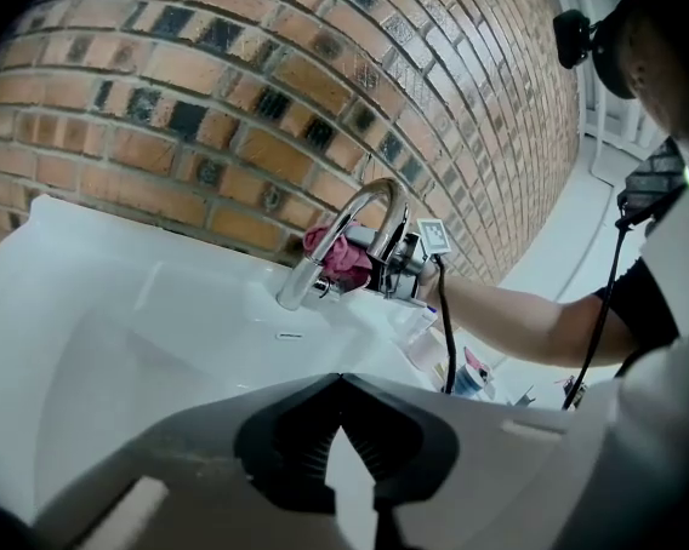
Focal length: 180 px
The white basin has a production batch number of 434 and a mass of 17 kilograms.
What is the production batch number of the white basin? The production batch number of the white basin is 434.
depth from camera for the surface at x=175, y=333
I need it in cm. 18.2
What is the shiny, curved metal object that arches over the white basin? A faucet
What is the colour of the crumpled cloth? Pinkish red
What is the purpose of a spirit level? A spirit level is used to check whether a surface is horizontal or vertical.
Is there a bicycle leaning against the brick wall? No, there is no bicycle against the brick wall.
